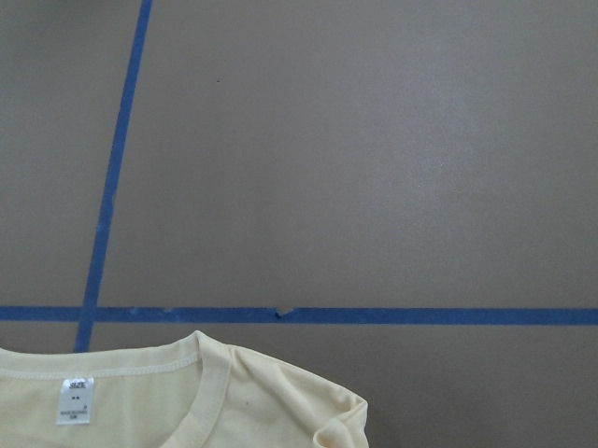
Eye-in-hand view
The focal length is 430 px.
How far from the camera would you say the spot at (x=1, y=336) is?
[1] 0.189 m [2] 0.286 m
[2]
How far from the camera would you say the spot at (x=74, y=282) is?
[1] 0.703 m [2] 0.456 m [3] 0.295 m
[3]
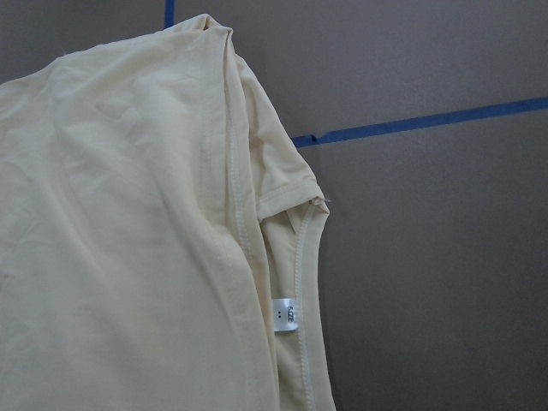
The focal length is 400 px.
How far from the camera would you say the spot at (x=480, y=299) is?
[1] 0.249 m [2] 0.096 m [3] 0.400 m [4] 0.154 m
[1]
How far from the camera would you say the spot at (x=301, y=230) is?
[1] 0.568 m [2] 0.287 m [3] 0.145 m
[2]
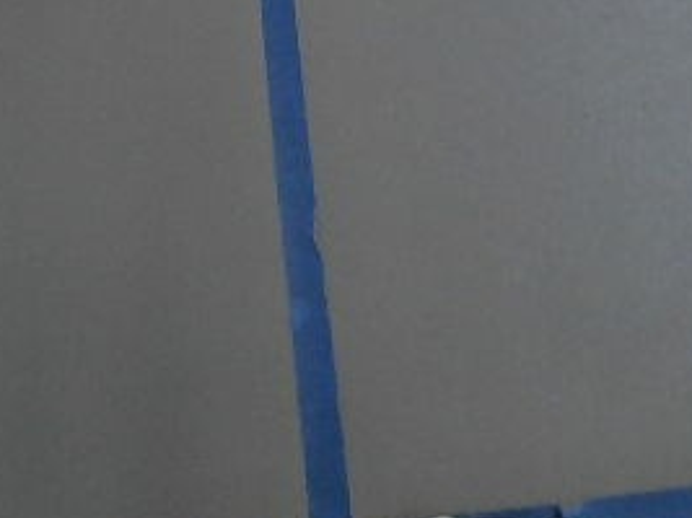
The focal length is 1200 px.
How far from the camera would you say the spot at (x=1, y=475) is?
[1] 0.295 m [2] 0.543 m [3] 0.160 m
[1]
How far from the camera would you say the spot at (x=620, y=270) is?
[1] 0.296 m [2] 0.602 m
[1]
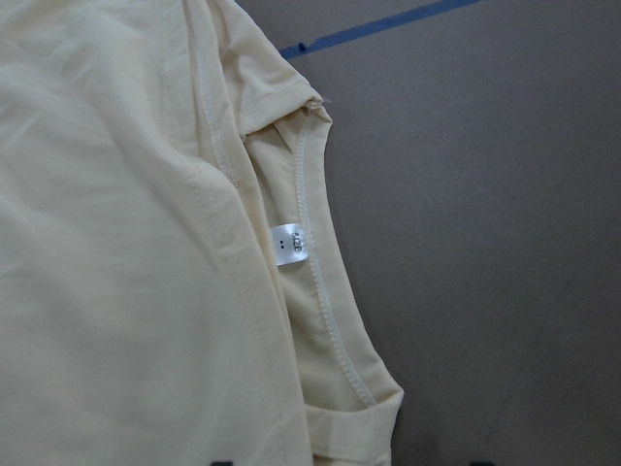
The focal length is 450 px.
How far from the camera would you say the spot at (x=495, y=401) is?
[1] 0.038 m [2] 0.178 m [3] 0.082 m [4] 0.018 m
[2]
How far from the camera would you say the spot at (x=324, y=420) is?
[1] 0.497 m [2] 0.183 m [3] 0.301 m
[2]
